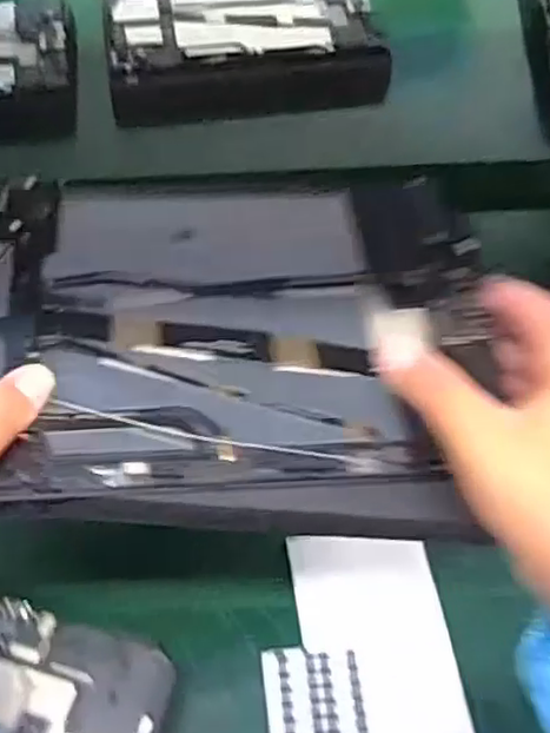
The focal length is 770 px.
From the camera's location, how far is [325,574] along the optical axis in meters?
0.42

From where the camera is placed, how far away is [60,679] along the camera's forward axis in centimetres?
33.1

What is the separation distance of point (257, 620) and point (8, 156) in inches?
17.41

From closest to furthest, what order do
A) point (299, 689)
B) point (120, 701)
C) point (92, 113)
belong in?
point (120, 701) → point (299, 689) → point (92, 113)

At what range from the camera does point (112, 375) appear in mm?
291

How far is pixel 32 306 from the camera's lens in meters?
0.30

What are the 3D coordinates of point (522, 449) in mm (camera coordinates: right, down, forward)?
(77, 26, 249)

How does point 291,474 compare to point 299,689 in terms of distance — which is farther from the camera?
point 299,689

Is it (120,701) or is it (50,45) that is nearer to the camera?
(120,701)

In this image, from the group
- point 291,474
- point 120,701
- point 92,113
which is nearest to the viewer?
point 291,474

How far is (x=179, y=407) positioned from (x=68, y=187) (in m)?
0.12

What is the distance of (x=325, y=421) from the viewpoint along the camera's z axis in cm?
29.1

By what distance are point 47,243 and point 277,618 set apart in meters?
0.23

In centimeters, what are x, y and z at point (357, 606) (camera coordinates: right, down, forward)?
(4.2, 12.7, 41.5)

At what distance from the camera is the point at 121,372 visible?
0.29m

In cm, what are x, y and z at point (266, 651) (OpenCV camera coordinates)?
(-0.6, 14.5, 39.3)

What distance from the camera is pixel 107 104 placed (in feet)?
2.16

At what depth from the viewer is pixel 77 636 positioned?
0.34 m

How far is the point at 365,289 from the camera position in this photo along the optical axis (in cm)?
32.9

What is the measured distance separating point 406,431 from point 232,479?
6.7 centimetres

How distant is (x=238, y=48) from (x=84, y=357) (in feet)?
1.53

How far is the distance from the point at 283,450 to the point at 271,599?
0.16 m

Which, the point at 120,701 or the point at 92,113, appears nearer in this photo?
the point at 120,701
